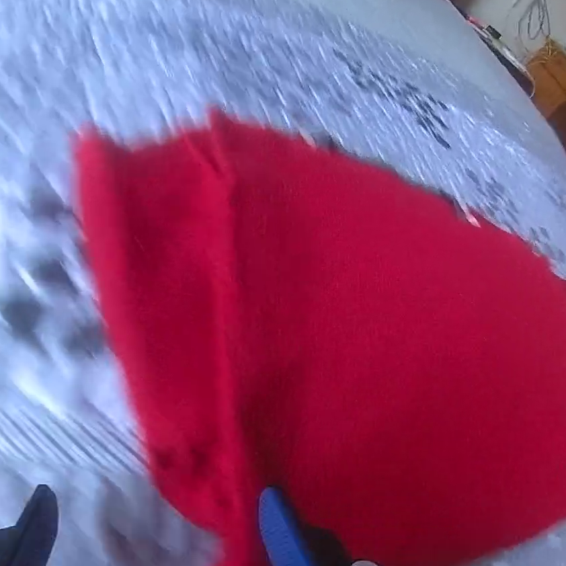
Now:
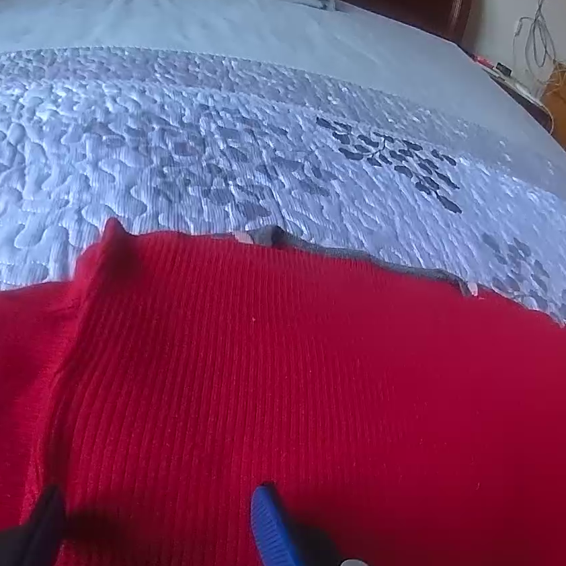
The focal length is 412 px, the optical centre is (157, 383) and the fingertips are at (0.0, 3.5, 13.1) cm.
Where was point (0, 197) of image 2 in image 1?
[80, 71]
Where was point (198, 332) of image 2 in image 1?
[304, 211]
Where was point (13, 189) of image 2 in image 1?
[91, 66]
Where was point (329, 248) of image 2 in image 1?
[363, 157]
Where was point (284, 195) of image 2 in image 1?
[320, 110]
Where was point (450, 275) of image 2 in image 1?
[447, 195]
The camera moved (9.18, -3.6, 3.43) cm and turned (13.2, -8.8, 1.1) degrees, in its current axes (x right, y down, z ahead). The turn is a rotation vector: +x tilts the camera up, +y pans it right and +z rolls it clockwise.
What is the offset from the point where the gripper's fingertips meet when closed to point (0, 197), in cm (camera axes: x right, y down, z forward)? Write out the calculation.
In image 1: (80, 71)
Lens distortion: significant, but it mostly cancels in the depth
Without the rotation = (80, 71) rotated by (-13.2, 8.8, -1.1) degrees = (146, 204)
Disparity in x = 146 - 0 = 146 px
Pixels from centre = 146 - 157 = -11 px
Depth = (focal length × move right - pixels from centre × move ahead) / disparity = (412 × 9.18 - (-11) × 3.43) / 146 = (3782.16 - (-37.73)) / 146 = 3819.89 / 146 = 26.2 cm
Right of the camera ≈ -11.4 cm
Down from the camera ≈ -13.5 cm
From the fingertips = (right, down, depth) - fingertips = (-11.4, -13.5, 26.2) - (0.0, 3.5, 13.1) = (-11.4, -17.0, 13.1) cm
Between the fingers? no
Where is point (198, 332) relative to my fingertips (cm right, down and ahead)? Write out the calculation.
In image 1: (304, 211)
Lens distortion: too large to triangulate
Estimated depth ≈ 17.5 cm
Right of the camera = (x - centre x) × depth / focal length = (198 - 157) × 17.5 / 412 = 1.7 cm
Down from the camera = (y - centre y) × depth / focal length = (332 - 383) × 17.5 / 412 = -2.2 cm
From the fingertips = (right, down, depth) - fingertips = (1.7, -2.2, 17.5) - (0.0, 3.5, 13.1) = (1.7, -5.7, 4.4) cm
Between the fingers? no
